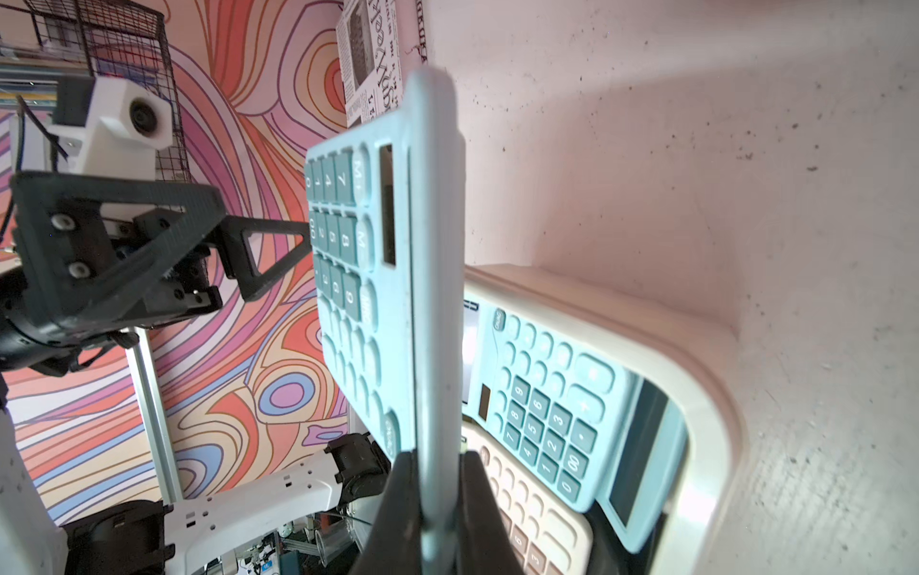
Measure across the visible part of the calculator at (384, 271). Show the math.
Physical size ≈ 10.5 cm
Edges: (384, 114), (384, 451)
Size in pixels = 451 − 114 = 337 px
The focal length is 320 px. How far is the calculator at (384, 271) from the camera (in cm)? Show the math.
Distance from the camera = focal length × physical size ÷ size in pixels = 320 × 10.5 ÷ 337 = 10.0 cm
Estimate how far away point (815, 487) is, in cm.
18.9
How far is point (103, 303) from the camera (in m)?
0.154
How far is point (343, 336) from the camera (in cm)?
15.0
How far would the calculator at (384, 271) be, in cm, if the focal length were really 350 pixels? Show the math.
Distance from the camera = focal length × physical size ÷ size in pixels = 350 × 10.5 ÷ 337 = 10.9 cm
